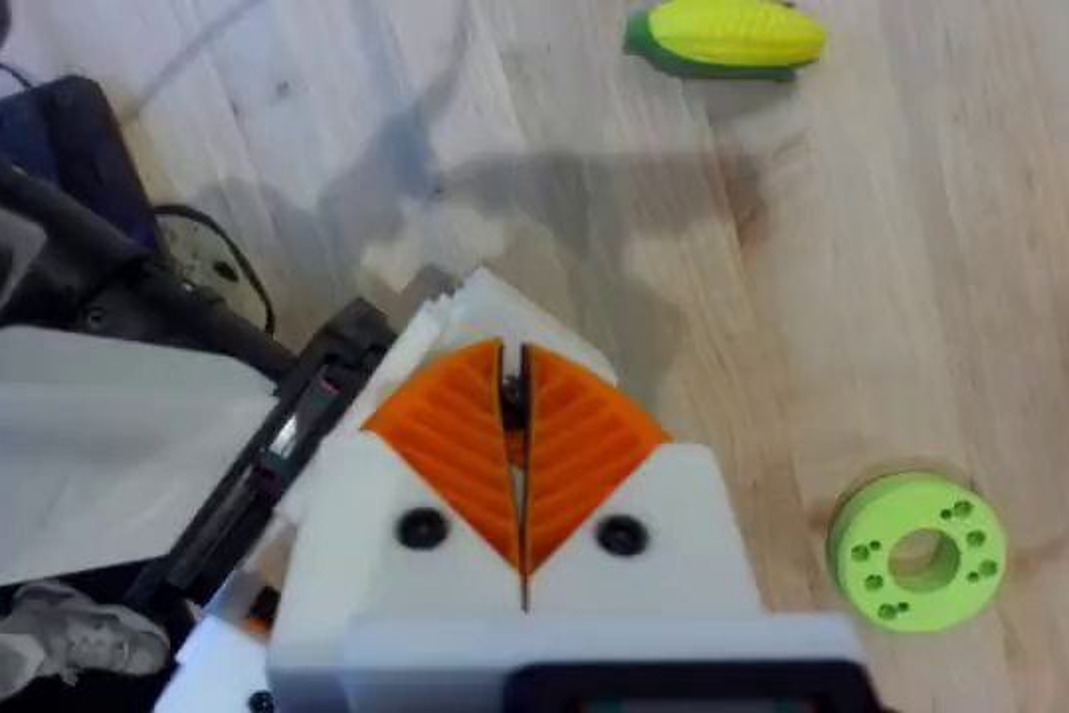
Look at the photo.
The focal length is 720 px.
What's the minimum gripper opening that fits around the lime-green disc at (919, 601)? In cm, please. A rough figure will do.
9cm
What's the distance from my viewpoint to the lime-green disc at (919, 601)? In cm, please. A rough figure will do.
39cm
